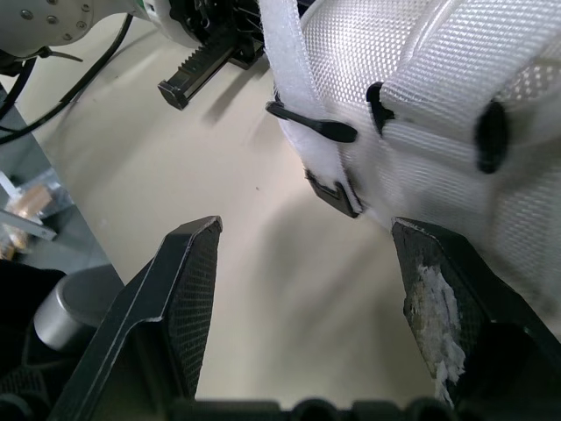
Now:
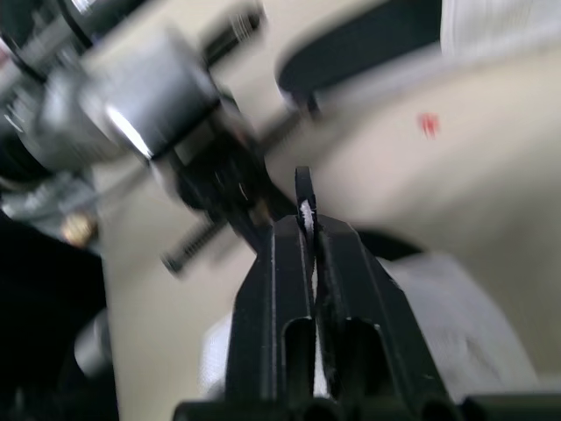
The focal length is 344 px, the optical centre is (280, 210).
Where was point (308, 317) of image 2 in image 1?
on the gripper
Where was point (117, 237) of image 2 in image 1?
[74, 150]
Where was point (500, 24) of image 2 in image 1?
out of view
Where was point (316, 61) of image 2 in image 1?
out of view
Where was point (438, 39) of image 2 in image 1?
out of view
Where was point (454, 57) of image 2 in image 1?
out of view
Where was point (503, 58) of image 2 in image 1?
out of view
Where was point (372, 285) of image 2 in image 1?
on the gripper
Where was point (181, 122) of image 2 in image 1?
out of view
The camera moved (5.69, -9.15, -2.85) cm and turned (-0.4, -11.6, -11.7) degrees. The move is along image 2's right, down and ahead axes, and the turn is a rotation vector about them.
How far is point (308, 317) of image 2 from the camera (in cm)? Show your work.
Match in image 1: it moves with the camera, so can't triangulate
Estimated depth ≈ 6.2 cm
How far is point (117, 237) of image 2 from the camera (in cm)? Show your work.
Match in image 1: (74, 150)
Lens distortion: small
Corrected for the turn = (74, 150) rotated by (0.4, 11.6, 11.7) degrees = (173, 123)
Parallax in y = 123 - 237 = -114 px
Pixels from centre = 123 - 210 = -87 px
Depth = (focal length · move down - pixels from centre · move ahead) / parallax = (344 · (-9.15) - (-87) · (-2.85)) / (-114) = (-3147.6 - 247.95) / (-114) = -3395.55 / (-114) = 29.8 cm
